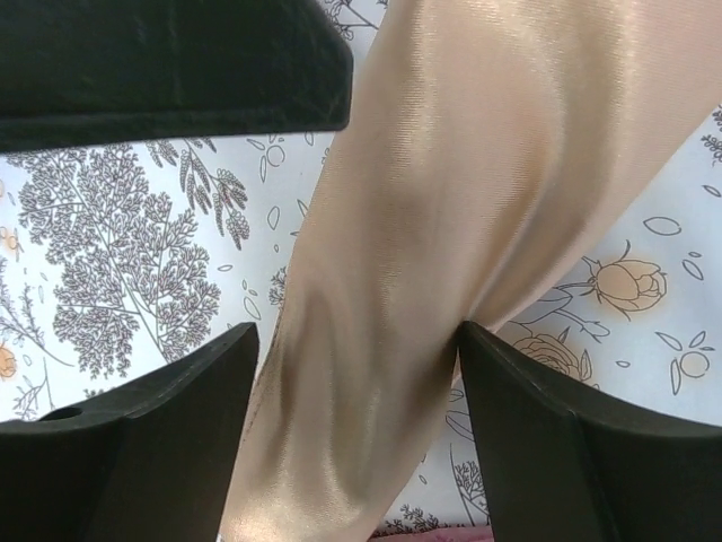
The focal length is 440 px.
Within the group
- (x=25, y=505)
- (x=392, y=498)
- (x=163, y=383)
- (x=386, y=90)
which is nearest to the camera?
(x=25, y=505)

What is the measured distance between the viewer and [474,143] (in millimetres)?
125

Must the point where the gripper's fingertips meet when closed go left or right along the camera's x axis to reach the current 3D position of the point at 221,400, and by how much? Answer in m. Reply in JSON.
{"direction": "left", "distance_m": 0.035}

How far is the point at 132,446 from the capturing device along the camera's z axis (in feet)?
0.231

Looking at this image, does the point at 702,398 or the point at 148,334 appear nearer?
the point at 702,398

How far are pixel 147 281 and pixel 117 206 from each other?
3.8 centimetres

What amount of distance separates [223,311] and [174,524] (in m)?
0.111

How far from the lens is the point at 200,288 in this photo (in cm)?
19.2

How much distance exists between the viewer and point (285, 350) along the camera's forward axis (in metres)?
0.145

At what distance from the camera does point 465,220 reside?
0.128m

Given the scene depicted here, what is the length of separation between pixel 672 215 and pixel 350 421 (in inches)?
4.56

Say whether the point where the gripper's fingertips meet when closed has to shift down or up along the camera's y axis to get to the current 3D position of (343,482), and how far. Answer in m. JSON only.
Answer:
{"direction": "down", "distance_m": 0.047}

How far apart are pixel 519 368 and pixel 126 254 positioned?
18.2 cm

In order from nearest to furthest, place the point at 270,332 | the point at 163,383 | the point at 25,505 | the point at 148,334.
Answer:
the point at 25,505, the point at 163,383, the point at 270,332, the point at 148,334

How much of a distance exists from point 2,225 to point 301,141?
0.183 meters

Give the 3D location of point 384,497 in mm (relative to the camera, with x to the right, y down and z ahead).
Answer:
(8, 75, 149)

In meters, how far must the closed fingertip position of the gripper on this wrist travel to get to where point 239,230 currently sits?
0.070

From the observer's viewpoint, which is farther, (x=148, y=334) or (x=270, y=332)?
(x=148, y=334)

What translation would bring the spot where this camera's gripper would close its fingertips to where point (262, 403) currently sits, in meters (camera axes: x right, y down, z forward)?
(-0.032, 0.024, 0.000)

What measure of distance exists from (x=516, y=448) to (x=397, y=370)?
4.7 cm

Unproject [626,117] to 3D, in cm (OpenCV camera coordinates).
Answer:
(7.1, -4.2, 11.7)

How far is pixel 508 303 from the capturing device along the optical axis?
0.138m

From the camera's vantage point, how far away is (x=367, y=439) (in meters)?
0.138

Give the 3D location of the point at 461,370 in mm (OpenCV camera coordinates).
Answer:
(34, 32, 148)

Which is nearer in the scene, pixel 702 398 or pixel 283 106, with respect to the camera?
pixel 283 106

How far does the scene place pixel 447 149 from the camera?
0.409 ft

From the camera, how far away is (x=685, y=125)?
125mm
